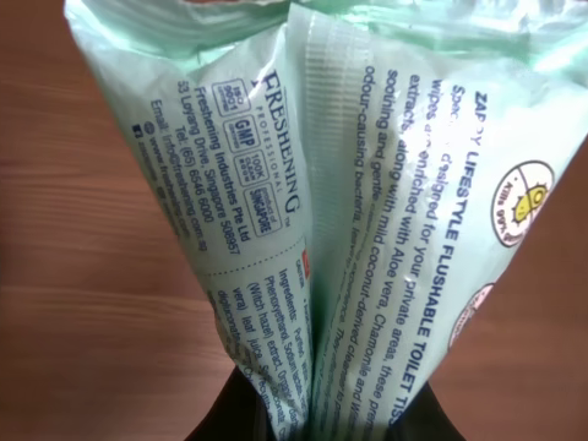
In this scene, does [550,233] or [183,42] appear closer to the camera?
[183,42]

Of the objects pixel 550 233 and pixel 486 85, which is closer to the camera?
pixel 486 85

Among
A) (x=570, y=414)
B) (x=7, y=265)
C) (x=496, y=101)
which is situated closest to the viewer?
(x=496, y=101)

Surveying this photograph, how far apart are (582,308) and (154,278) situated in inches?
22.03

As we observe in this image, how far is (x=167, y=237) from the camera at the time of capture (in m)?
0.432

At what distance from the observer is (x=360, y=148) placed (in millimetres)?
66

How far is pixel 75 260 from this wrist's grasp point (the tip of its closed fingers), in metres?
0.387

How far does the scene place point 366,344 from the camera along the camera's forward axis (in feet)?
0.219

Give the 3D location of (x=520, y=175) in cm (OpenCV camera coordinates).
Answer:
(3.8, -0.7, 6.4)

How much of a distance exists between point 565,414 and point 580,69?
23.29 inches

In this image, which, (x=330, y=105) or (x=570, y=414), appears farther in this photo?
(x=570, y=414)

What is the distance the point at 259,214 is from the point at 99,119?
0.439 m

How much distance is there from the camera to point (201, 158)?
0.202 feet

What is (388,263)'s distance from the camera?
65 mm

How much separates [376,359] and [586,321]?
24.21 inches

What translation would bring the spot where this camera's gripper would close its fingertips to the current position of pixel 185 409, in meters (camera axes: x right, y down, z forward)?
(-0.114, 0.158, 0.312)

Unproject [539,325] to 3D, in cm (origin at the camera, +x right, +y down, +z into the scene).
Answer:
(32.7, 14.0, 50.8)

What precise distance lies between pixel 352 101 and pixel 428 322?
3.9 cm

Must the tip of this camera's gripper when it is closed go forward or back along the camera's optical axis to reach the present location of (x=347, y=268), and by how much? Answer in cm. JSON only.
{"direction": "back", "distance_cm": 2.4}

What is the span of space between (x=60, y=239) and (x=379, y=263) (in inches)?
16.77

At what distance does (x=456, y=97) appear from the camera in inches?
2.42

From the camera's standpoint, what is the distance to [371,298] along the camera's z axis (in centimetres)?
6.6

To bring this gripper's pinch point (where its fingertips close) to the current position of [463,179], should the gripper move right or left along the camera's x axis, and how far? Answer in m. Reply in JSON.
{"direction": "right", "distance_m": 0.023}

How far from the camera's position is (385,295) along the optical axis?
0.065m

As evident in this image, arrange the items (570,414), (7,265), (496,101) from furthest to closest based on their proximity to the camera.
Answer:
(570,414)
(7,265)
(496,101)

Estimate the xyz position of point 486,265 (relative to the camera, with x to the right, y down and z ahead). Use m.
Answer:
(0.033, 0.008, 0.066)

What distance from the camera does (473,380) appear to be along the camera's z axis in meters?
0.476
